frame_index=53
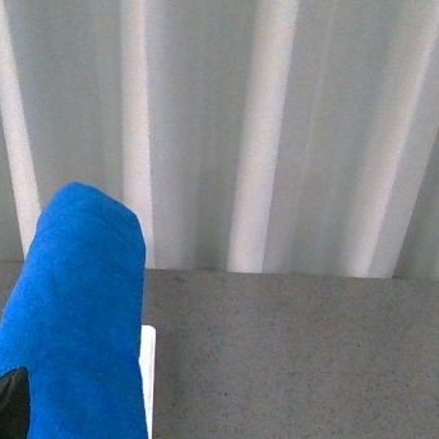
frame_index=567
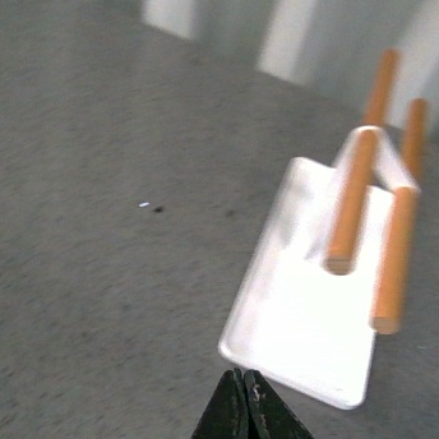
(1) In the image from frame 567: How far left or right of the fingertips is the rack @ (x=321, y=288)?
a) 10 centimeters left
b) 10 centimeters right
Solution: b) 10 centimeters right
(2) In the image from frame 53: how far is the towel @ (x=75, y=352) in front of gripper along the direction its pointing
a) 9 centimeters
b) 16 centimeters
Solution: b) 16 centimeters
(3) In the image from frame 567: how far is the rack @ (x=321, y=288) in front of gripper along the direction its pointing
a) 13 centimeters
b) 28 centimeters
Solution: b) 28 centimeters
